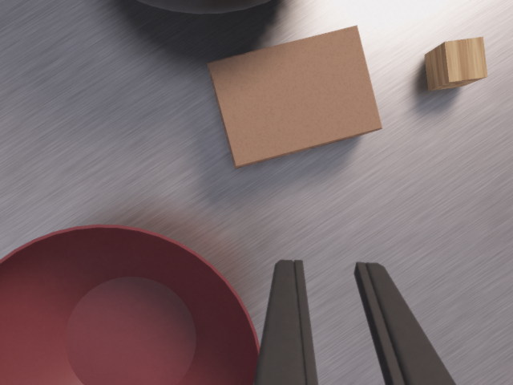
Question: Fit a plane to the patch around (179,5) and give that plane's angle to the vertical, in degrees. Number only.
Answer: 7

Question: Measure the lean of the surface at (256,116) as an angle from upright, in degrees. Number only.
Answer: 90

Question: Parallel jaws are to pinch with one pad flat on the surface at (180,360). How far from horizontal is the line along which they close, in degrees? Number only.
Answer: 90

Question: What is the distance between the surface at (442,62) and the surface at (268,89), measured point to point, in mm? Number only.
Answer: 102

